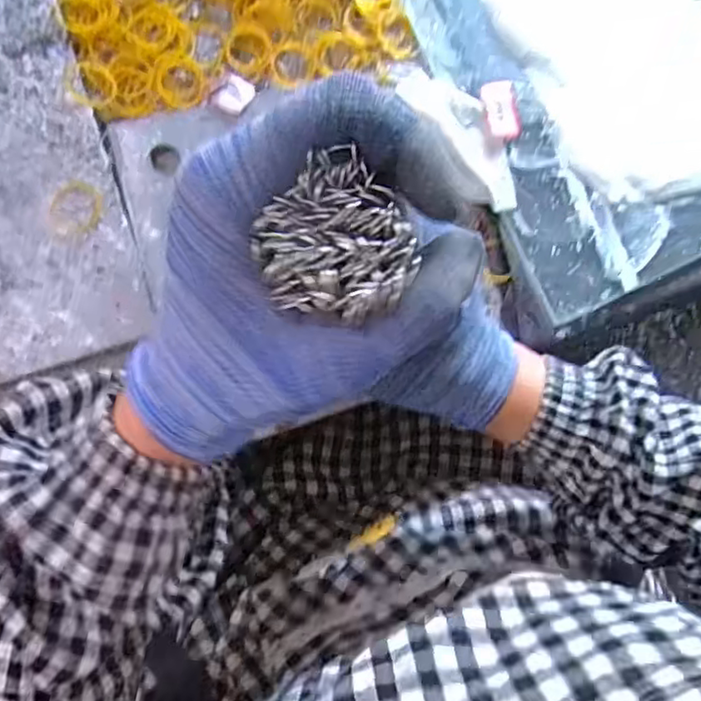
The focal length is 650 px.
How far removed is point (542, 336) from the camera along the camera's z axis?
420 millimetres

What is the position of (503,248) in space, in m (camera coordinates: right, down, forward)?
(0.099, -0.066, 0.423)

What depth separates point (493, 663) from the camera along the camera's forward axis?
0.238 m

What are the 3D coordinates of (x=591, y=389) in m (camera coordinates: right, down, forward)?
(0.122, 0.020, 0.330)

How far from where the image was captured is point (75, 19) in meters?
0.401

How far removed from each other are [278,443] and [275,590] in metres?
0.110

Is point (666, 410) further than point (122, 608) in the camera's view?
Yes

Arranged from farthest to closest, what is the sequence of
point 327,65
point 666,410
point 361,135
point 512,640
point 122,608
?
point 327,65, point 666,410, point 512,640, point 122,608, point 361,135

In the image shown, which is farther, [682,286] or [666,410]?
[682,286]

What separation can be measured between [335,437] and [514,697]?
0.956 feet

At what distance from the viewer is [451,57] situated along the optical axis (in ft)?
1.402

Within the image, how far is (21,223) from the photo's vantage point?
385 mm

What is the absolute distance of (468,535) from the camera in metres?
0.412

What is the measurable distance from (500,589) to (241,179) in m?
0.199

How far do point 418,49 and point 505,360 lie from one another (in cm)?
22.9

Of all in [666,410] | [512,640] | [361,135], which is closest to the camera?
[361,135]

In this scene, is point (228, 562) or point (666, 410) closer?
point (666, 410)

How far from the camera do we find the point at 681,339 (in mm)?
1182

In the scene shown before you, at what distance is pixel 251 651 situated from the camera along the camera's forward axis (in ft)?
1.296

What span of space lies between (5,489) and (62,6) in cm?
32.1

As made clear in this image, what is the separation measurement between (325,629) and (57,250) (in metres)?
0.271

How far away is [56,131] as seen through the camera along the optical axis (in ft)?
1.280

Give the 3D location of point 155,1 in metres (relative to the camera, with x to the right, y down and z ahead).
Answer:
(-0.123, -0.220, 0.412)
